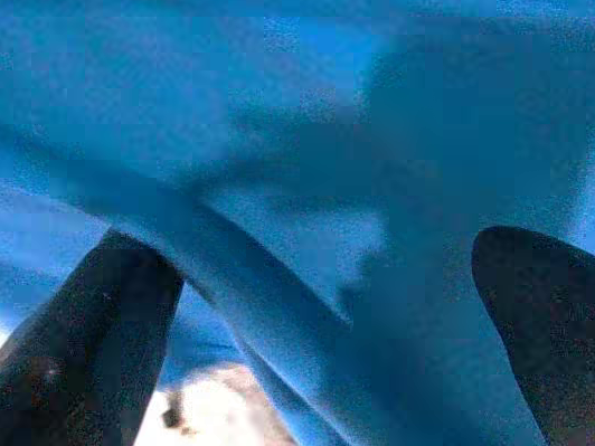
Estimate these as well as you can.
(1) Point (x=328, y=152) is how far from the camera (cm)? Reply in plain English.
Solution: Point (x=328, y=152) lies at roughly 10 centimeters from the camera.
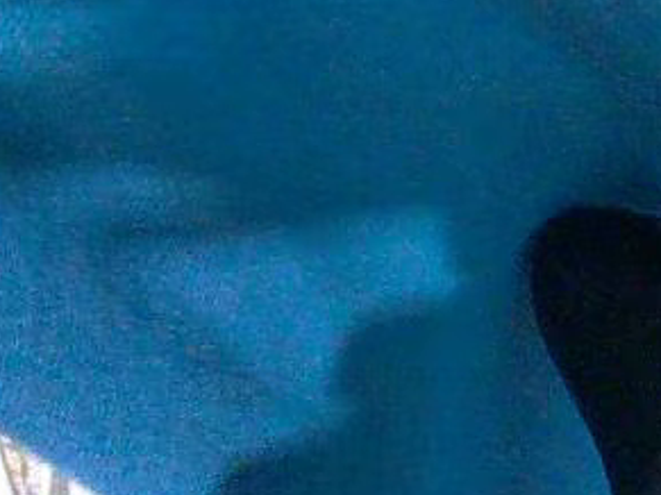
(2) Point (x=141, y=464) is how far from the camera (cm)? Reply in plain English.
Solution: Point (x=141, y=464) lies at roughly 8 centimeters from the camera.
